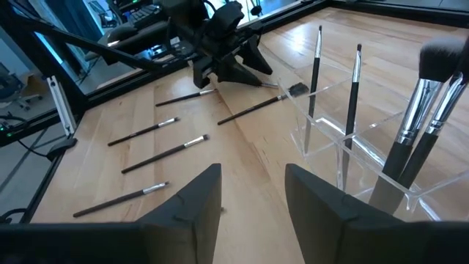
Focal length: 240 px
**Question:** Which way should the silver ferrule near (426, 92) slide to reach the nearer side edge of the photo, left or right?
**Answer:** Right.

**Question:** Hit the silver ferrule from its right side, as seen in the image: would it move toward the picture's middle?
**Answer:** Yes.

